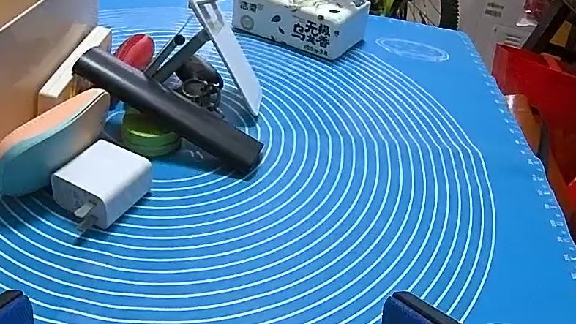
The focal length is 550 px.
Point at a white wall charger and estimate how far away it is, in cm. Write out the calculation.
Pixel: (102, 192)
Endpoints: (66, 213), (135, 153)
Size in pixels = √((135 - 66)² + (213 - 153)²) = 91 px
Physical size ≈ 6.3 cm
Depth = focal length · physical size / size in pixels = 550 · 6.3 / 91 = 38.1 cm
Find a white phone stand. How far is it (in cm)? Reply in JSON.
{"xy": [229, 55], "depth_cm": 45.8}
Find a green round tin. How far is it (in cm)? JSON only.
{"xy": [148, 133], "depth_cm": 41.8}
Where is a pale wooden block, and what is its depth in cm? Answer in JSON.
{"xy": [70, 77], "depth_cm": 41.9}
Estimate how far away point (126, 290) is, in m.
0.320
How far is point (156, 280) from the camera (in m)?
0.328
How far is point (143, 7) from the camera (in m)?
0.679
